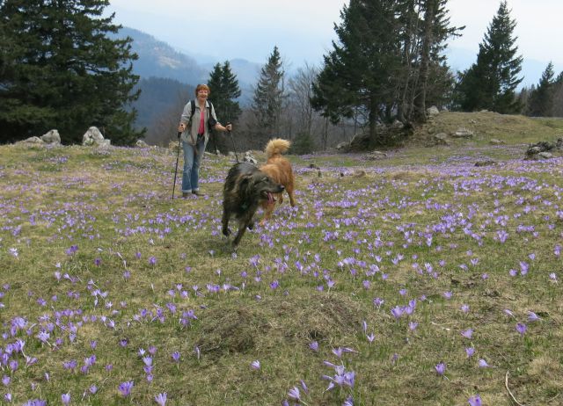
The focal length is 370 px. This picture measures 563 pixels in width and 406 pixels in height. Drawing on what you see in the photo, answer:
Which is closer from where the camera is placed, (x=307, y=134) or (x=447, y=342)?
(x=447, y=342)

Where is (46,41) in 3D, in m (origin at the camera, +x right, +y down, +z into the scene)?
(-24.17, -16.58, 38.12)

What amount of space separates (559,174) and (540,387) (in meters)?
12.2

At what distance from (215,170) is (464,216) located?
51.8ft

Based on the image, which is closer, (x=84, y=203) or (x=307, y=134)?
(x=84, y=203)

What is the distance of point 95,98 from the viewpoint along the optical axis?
1575 inches

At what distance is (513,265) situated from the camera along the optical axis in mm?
6078

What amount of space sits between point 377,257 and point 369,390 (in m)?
3.51

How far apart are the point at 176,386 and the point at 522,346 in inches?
140

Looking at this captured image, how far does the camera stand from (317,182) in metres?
16.9

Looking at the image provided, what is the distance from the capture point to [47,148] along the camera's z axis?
25.1 metres

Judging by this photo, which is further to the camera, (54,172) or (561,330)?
(54,172)

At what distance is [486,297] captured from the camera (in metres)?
5.07

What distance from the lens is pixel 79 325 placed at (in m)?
5.07

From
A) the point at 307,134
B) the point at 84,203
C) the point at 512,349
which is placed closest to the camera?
the point at 512,349

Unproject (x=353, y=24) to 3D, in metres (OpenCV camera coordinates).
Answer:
(8.11, -20.24, 41.97)

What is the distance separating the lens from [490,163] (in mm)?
18562

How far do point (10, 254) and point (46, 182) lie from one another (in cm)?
1140

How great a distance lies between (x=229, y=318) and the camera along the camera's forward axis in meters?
4.66

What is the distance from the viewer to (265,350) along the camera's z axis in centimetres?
421

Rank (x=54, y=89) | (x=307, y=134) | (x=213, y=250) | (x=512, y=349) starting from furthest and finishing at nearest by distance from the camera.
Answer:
1. (x=307, y=134)
2. (x=54, y=89)
3. (x=213, y=250)
4. (x=512, y=349)

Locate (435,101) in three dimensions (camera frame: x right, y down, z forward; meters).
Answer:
(19.64, -12.93, 47.22)

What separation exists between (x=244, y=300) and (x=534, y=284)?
4210mm
